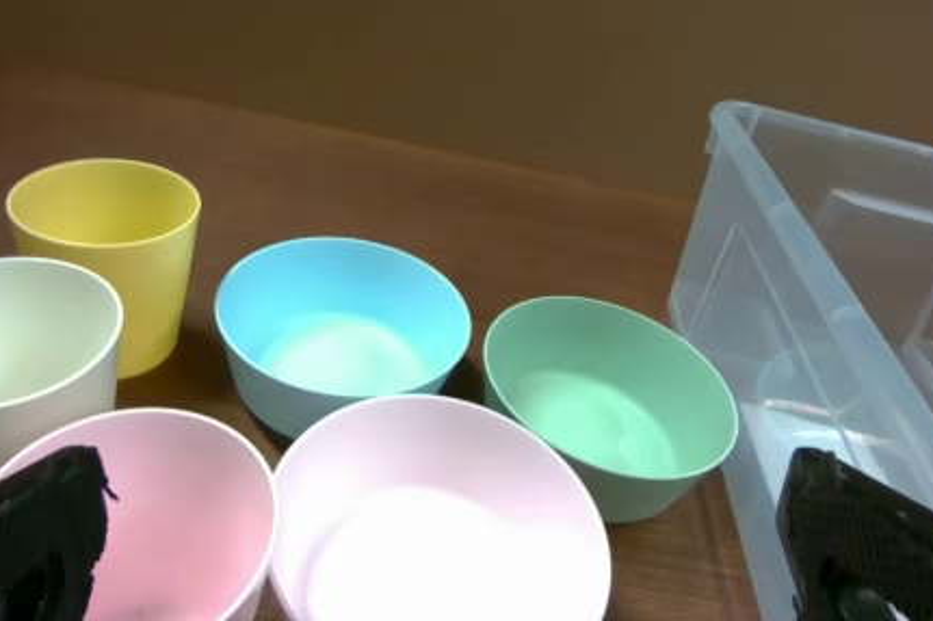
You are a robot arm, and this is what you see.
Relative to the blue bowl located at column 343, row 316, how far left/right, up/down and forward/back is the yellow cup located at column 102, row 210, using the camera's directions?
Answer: Left: 107 mm, up: 57 mm and back: 54 mm.
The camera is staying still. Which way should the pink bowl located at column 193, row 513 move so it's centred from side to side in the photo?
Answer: Right.
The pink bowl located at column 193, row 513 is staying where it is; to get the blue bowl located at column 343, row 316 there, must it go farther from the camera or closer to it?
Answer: Closer.
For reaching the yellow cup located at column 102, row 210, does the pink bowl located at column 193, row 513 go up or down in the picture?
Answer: Up.
